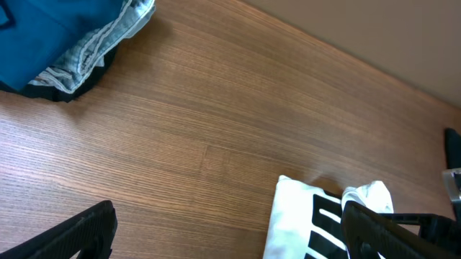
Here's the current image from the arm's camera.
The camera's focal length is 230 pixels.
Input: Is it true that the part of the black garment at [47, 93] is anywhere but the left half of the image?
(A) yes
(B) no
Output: B
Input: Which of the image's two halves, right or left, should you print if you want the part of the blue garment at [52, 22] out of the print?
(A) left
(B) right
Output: B
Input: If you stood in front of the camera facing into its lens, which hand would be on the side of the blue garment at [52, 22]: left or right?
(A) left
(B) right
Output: B
